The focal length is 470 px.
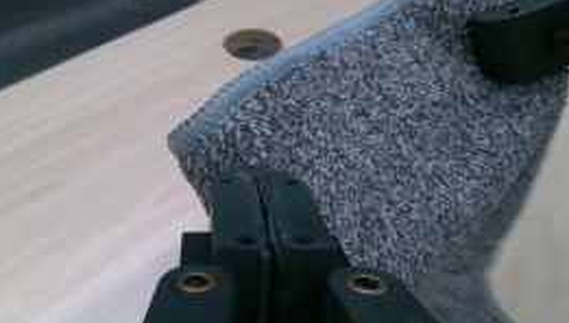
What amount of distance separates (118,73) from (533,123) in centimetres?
30.3

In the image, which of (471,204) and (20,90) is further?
(20,90)

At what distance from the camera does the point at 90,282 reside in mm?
238

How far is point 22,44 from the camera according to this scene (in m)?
1.454

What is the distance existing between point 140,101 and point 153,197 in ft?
0.310

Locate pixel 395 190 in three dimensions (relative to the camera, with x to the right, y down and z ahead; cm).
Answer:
(2.9, 0.8, 13.0)

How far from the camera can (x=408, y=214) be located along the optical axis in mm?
131

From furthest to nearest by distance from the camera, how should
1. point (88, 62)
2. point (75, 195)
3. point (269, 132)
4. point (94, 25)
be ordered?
point (94, 25) > point (88, 62) > point (75, 195) > point (269, 132)

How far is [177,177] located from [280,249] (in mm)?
228

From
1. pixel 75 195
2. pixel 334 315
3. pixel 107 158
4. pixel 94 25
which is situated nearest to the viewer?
pixel 334 315

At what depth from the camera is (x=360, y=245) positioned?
123 mm

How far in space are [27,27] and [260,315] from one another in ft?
5.781

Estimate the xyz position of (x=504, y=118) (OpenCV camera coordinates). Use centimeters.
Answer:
(6.3, -1.2, 14.8)

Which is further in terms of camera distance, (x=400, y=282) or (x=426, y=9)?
(x=426, y=9)

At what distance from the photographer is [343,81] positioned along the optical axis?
12.4 centimetres

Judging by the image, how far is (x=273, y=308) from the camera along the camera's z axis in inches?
3.14

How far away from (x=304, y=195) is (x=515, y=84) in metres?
0.090

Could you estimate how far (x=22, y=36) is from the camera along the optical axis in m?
1.486

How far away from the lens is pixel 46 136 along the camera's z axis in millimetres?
310

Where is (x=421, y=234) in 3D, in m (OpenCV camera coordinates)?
(0.037, 0.020, 0.135)

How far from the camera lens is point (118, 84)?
35.7 cm

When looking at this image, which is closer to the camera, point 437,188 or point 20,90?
point 437,188

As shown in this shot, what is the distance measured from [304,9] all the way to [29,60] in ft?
4.136
